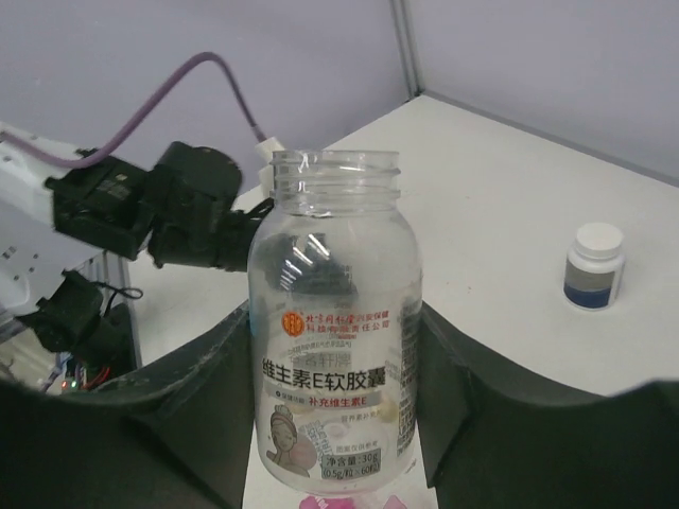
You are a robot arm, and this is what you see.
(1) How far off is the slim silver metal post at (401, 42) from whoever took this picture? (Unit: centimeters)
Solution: I'd estimate 88.6 cm.
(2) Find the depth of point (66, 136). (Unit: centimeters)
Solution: About 71.0 cm.
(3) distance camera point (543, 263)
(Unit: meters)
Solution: Estimated at 0.493 m.
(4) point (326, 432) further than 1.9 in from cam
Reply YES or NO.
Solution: YES
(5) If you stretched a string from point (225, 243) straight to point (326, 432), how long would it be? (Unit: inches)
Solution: Straight line: 11.9 in.
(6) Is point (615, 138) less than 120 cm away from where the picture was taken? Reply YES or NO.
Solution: YES
